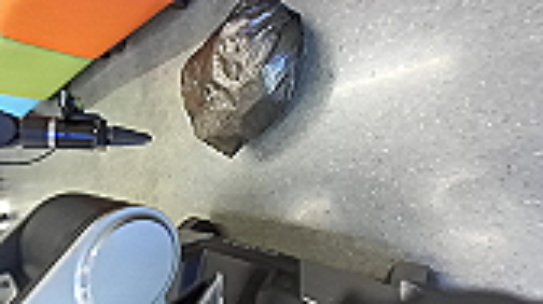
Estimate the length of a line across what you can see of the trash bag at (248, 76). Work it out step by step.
Real size ~ 23.2 cm
Edge pixels: (208, 42), (284, 108)
Size in pixels = sqrt((284 - 208)**2 + (108 - 42)**2) = 101 px
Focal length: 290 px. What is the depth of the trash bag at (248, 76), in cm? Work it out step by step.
Depth = focal length * real size / size in pixels = 290 * 23.2 / 101 = 66.6 cm
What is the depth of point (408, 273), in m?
0.51
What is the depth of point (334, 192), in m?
0.68
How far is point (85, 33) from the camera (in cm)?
103.3
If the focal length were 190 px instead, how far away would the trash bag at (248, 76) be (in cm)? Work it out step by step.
Depth = focal length * real size / size in pixels = 190 * 23.2 / 101 = 43.6 cm
